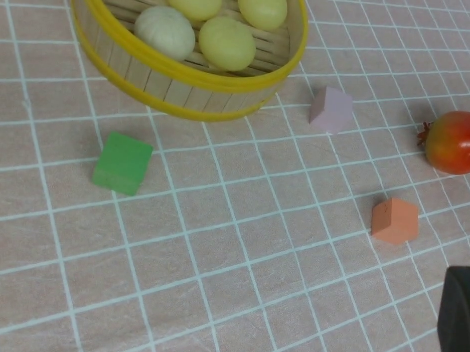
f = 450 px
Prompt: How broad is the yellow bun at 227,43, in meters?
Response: 0.054 meters wide.

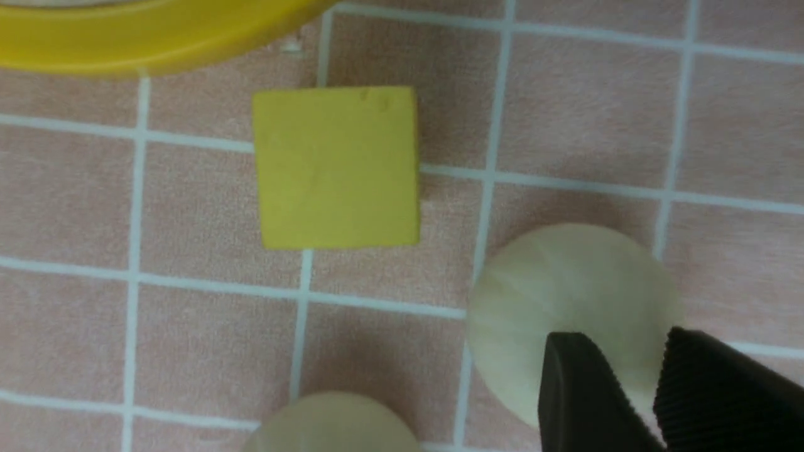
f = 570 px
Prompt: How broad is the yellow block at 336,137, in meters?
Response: 0.031 meters wide.

